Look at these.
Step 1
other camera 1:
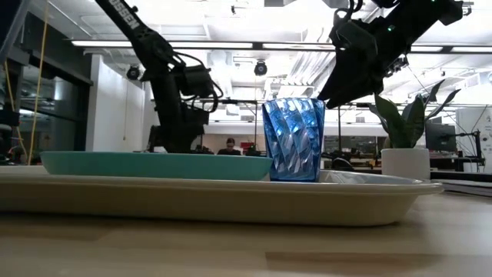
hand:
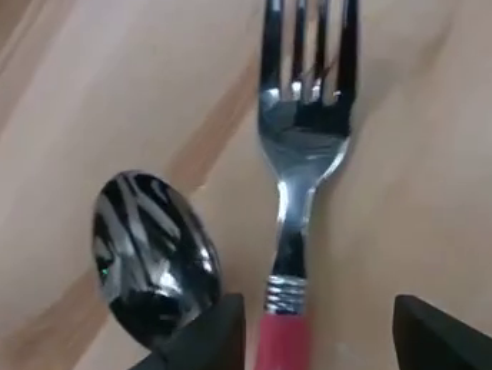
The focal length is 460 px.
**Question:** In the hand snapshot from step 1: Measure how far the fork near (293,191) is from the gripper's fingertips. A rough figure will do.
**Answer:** 4 centimetres

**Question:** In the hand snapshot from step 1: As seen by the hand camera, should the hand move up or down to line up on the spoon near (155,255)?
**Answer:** up

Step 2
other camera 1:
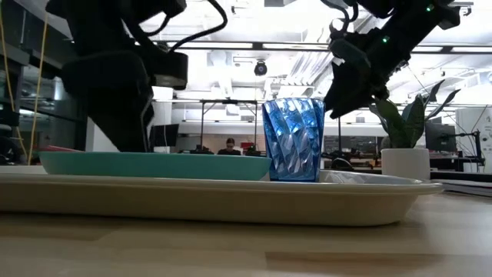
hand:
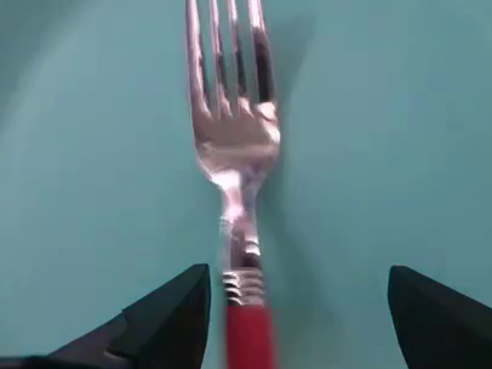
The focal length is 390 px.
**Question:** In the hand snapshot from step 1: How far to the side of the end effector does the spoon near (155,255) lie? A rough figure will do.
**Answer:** left: 4 centimetres

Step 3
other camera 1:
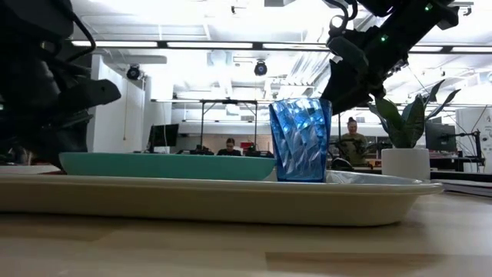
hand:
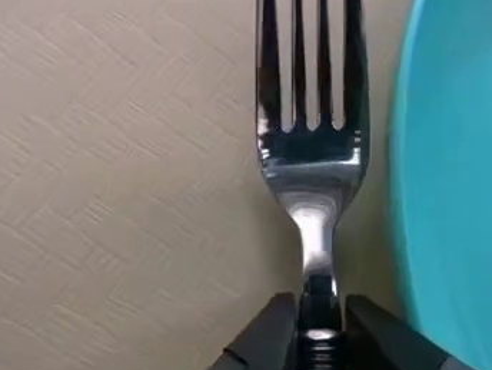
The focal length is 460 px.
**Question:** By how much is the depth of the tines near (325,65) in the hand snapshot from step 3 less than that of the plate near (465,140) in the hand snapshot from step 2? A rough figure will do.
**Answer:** 3 centimetres

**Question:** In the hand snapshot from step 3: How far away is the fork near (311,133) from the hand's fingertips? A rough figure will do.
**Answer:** 4 centimetres

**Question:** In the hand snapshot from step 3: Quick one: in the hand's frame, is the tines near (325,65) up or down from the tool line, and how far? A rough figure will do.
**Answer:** up: 6 centimetres

